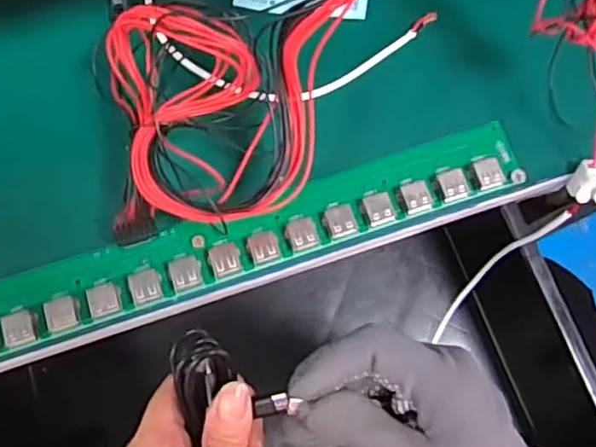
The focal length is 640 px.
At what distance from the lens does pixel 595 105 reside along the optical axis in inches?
11.96

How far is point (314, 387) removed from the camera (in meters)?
0.291

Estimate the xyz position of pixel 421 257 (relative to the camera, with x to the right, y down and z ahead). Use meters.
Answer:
(0.099, 0.027, 0.510)

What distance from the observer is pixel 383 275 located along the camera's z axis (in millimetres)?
506

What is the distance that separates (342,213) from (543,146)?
117 mm

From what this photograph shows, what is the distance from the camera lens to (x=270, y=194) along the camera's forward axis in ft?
0.929

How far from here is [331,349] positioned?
291mm

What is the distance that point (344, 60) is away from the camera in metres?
0.349

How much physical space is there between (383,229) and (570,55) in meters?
0.121

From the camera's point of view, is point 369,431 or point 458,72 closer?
point 369,431

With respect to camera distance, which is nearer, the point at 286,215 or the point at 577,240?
the point at 286,215

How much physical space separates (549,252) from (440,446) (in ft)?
3.386

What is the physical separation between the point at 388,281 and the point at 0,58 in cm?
31.5

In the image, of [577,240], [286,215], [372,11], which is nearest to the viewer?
[286,215]

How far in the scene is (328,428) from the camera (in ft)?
0.936

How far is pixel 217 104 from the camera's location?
28.9 cm

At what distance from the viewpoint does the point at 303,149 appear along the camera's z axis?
0.285 metres

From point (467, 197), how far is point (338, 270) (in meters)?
0.190

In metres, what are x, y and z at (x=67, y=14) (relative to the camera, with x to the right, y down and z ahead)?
(-0.133, -0.121, 0.364)

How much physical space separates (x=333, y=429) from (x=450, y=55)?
21.0 cm

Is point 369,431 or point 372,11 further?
point 372,11

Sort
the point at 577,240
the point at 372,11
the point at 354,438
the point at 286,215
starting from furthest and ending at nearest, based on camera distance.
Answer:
1. the point at 577,240
2. the point at 372,11
3. the point at 286,215
4. the point at 354,438

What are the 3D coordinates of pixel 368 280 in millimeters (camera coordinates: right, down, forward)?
(56, 44, 503)
